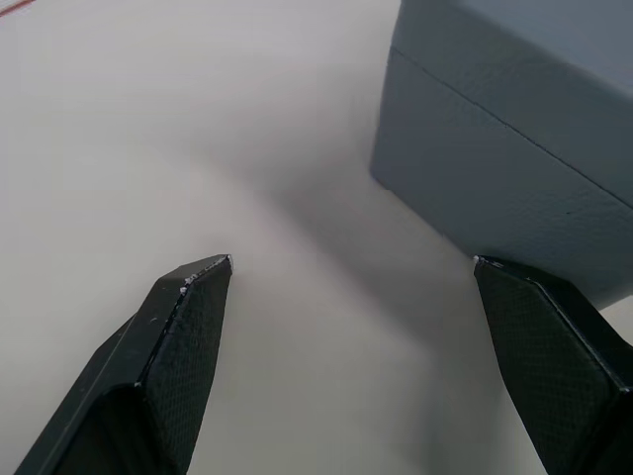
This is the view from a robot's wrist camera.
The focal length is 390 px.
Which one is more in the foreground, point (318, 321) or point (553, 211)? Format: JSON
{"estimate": "point (553, 211)"}
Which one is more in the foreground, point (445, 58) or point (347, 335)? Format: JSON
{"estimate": "point (445, 58)"}
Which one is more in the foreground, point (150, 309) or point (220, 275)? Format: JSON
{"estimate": "point (150, 309)"}
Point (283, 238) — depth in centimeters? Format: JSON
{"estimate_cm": 11.5}
